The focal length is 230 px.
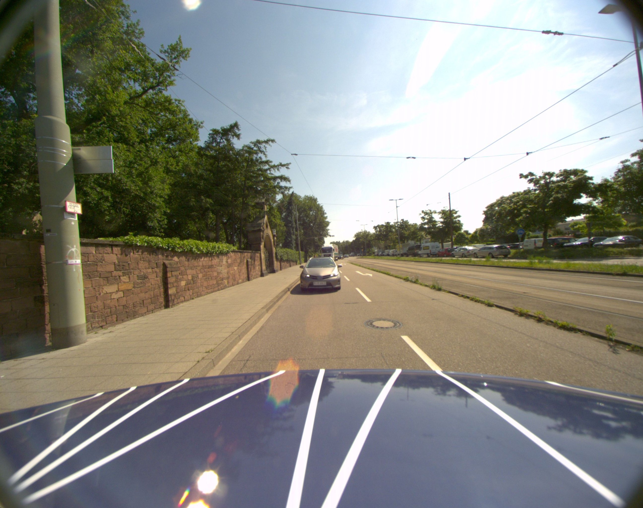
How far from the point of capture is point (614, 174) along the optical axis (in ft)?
66.1

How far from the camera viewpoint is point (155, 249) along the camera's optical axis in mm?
6477

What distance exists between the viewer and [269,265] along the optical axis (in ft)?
68.6

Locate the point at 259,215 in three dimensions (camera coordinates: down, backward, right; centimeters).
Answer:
(-321, -1788, -500)

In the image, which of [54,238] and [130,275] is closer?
[130,275]

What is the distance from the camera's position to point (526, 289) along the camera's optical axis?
26.4ft

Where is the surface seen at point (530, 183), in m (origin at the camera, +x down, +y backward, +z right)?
(-8.20, -25.27, 23.18)

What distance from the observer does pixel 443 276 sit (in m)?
13.3

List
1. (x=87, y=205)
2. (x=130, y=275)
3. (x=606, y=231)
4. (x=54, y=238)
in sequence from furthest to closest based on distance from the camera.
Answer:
(x=606, y=231) → (x=54, y=238) → (x=87, y=205) → (x=130, y=275)

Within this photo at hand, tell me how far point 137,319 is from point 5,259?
3053 millimetres

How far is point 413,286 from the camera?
35.8ft

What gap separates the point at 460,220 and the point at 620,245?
60.6 ft

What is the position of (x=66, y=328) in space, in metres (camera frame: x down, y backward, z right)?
(1.37, -4.29, -4.87)

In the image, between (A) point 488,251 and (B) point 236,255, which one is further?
(A) point 488,251

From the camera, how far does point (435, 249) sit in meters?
40.5

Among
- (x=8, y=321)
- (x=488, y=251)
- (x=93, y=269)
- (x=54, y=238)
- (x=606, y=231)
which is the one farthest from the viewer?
(x=606, y=231)

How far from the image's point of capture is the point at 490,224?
182ft

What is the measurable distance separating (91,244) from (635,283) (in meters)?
16.2

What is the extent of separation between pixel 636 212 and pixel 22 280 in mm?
36862

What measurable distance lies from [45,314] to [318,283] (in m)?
7.44

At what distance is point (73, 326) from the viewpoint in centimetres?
440

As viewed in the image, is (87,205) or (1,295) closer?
(1,295)

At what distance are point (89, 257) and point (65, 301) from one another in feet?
3.17
